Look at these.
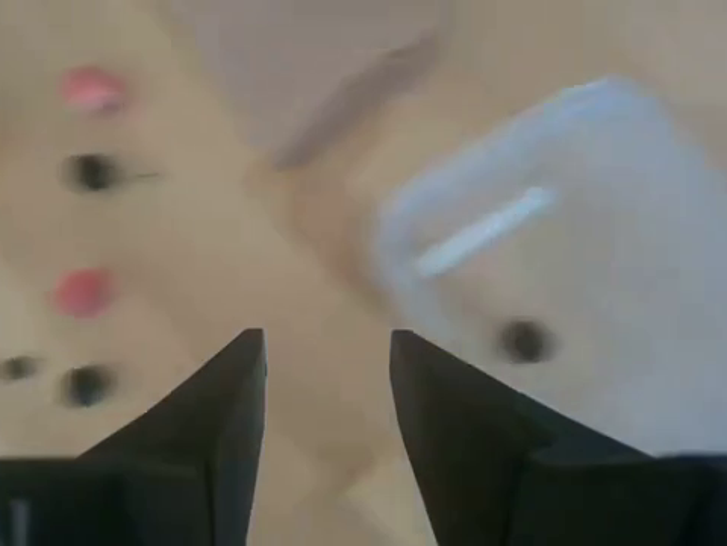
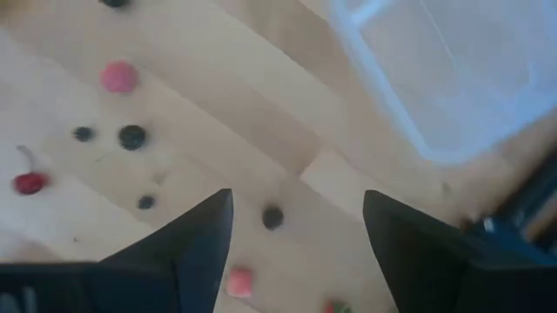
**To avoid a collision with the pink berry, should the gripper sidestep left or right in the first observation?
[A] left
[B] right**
B

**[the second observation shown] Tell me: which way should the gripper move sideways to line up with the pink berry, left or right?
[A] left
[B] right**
A

